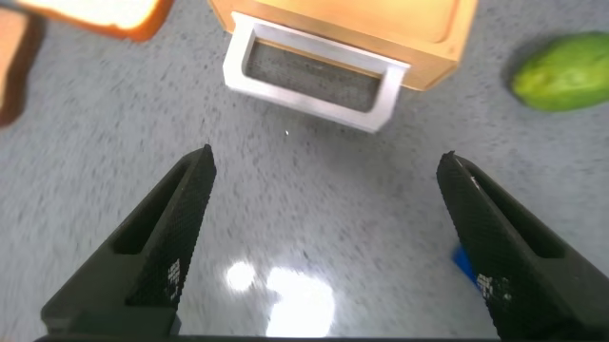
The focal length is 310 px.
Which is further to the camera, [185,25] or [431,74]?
[185,25]

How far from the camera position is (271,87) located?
25.8 cm

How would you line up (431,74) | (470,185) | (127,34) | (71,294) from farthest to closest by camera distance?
(127,34) > (431,74) > (470,185) > (71,294)

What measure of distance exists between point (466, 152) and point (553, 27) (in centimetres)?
14.8

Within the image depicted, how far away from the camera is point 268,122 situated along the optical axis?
0.979 feet

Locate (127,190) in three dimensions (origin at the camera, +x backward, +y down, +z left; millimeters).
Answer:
(-300, 15, 170)

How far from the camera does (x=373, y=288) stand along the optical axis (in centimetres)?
29.2

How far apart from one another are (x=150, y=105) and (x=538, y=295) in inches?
12.67

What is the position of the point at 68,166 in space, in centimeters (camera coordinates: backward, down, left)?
(-30.1, -0.8, 23.1)

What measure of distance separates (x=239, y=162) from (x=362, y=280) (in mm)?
162

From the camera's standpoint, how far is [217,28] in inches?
11.90

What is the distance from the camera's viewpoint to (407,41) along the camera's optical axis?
21.8 cm

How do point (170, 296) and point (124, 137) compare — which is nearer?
point (170, 296)

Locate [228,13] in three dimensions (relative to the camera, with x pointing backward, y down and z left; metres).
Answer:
(-0.254, -0.133, 0.061)

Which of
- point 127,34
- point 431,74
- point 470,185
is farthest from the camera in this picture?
point 127,34

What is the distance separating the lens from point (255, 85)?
10.18 inches

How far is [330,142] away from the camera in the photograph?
297mm

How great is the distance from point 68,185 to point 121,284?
11.90 inches

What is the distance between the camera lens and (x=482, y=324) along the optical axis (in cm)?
28.8

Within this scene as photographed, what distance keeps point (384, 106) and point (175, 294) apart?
8.47 inches

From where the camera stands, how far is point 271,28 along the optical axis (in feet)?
0.822

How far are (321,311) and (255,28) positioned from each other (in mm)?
261

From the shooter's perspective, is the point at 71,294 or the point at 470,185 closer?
the point at 71,294
